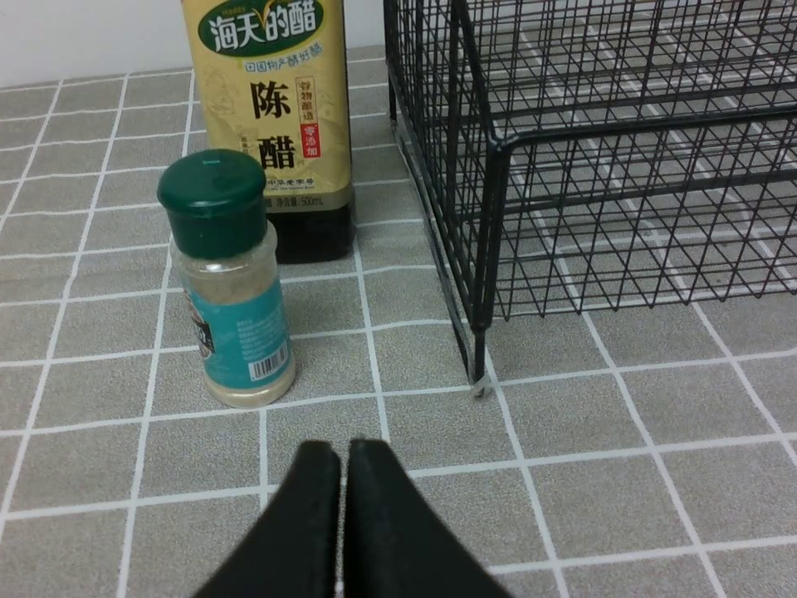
How much distance separates the camera from the shaker in centimeters? Answer: 25.6
How wide is the shaker, for grasping purposes in centimeters? Answer: 3.4
